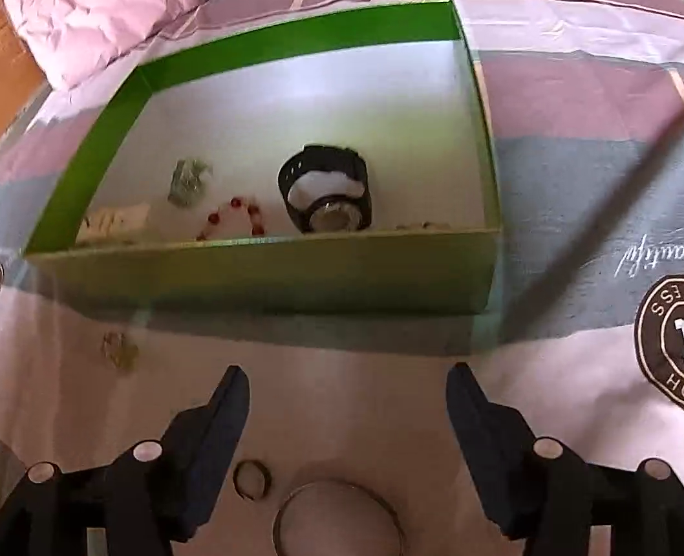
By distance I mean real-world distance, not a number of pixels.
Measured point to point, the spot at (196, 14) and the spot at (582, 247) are 25.9 in apart.
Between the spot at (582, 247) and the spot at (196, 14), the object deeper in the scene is the spot at (196, 14).
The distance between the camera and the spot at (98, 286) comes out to 8.6 in.
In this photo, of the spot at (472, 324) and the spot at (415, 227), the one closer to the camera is the spot at (472, 324).
